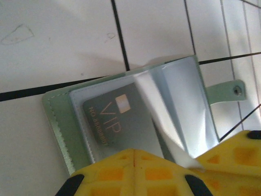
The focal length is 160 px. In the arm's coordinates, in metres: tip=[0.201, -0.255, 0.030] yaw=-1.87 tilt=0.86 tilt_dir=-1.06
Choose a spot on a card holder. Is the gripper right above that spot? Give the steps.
Card holder: at (59, 122)
Going straight down, the gripper lands at: (113, 152)
Error right in the image ≈ -0.037 m
Error up in the image ≈ 0.020 m
Image right, in the arm's axes = (cos(yaw), sin(yaw)) = (cos(-1.87), sin(-1.87)) = (-0.295, -0.956)
Image up, in the arm's axes = (-sin(yaw), cos(yaw)) = (0.956, -0.295)
Move = error right × image right + error up × image up = -0.037 × (-0.295, -0.956) + 0.020 × (0.956, -0.295) = (0.030, 0.029) m
Target = tip + move = (0.201, -0.255) + (0.030, 0.029) = (0.231, -0.226) m
Distance to move = √(0.030² + 0.029²) = 0.042 m
Lined up (within 0.02 m)? 0.042 ≥ 0.02, so no
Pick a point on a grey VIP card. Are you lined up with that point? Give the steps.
Grey VIP card: at (118, 122)
Going straight down, the gripper lands at: (113, 152)
Error right in the image ≈ -0.003 m
Error up in the image ≈ 0.020 m
Image right, in the arm's axes = (cos(yaw), sin(yaw)) = (cos(-1.87), sin(-1.87)) = (-0.295, -0.956)
Image up, in the arm's axes = (-sin(yaw), cos(yaw)) = (0.956, -0.295)
Move = error right × image right + error up × image up = -0.003 × (-0.295, -0.956) + 0.020 × (0.956, -0.295) = (0.020, -0.003) m
Target = tip + move = (0.201, -0.255) + (0.020, -0.003) = (0.221, -0.258) m
Distance to move = √(0.020² + (-0.003)²) = 0.02022 m
Lined up (within 0.02 m)? 0.02022 ≥ 0.02, so no
